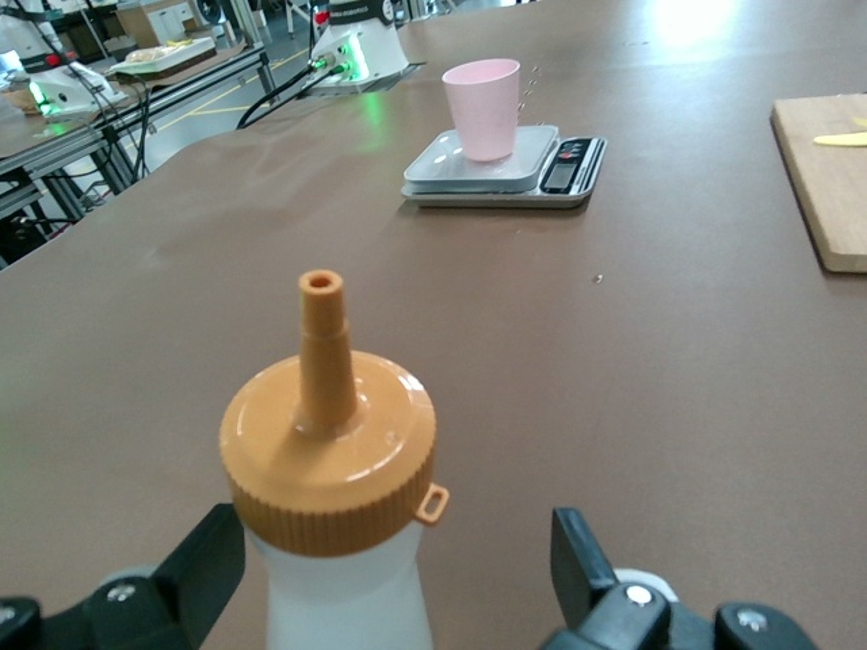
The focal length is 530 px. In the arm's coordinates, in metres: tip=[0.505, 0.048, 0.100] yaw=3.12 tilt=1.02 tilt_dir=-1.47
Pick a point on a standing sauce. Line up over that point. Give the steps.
Standing sauce: at (332, 473)
Going straight down, the gripper lands at: (402, 518)
Error right in the picture ≈ -0.003 m
Error up in the picture ≈ -0.019 m (measured in the arm's xy plane; from this camera angle, the point appears above the landing spot)
Picture right, in the arm's axes = (cos(yaw), sin(yaw)) = (cos(3.12), sin(3.12)) = (-1.000, 0.022)
Picture up, in the arm's axes = (-sin(yaw), cos(yaw)) = (-0.022, -1.000)
Move = error right × picture right + error up × picture up = -0.003 × (-1.000, 0.022) + (-0.019) × (-0.022, -1.000) = (0.003, 0.019) m
New position = tip + move = (0.505, 0.048) + (0.003, 0.019) = (0.508, 0.067) m
Distance to move = √(0.003² + 0.019²) = 0.019 m
Lined up to begin with (within 0.02 m)? 0.019 < 0.02, so yes
